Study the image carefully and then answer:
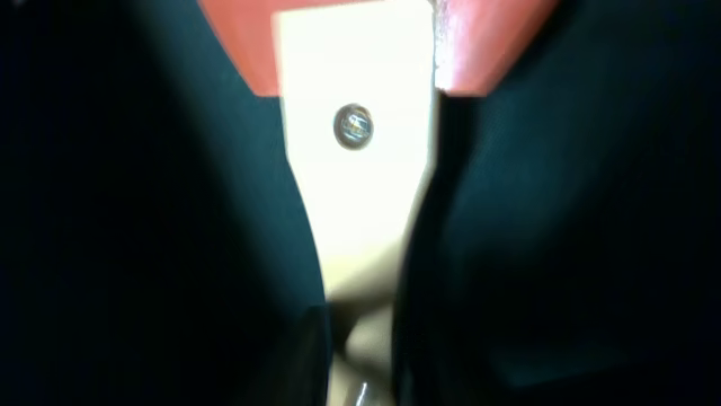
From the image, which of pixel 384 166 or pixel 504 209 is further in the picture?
pixel 504 209

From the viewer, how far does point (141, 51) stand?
97 mm

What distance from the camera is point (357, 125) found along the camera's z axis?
7.5 centimetres

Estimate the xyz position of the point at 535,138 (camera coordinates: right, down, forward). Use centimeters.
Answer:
(4.8, -1.7, 9.7)

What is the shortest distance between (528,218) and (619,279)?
0.03 metres

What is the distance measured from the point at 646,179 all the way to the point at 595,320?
0.147 ft

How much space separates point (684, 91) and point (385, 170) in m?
0.08

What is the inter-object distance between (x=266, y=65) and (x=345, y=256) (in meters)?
0.04

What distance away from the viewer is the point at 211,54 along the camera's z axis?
0.10 meters

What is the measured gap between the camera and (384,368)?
0.09 meters

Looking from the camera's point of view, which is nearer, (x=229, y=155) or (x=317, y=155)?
(x=317, y=155)

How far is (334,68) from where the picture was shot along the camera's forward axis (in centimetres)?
7.1

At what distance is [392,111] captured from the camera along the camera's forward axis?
0.240 feet

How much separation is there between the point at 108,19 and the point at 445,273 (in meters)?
0.12

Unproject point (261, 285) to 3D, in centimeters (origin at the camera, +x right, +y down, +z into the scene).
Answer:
(-3.0, 2.7, 11.6)

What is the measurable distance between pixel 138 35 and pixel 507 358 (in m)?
0.14

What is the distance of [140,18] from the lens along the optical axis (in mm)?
95

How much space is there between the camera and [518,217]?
0.10 metres

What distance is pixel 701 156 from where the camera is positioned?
0.311 ft

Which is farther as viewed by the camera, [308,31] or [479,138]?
[479,138]

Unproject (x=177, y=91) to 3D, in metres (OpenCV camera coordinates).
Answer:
(-0.049, -0.030, 0.099)
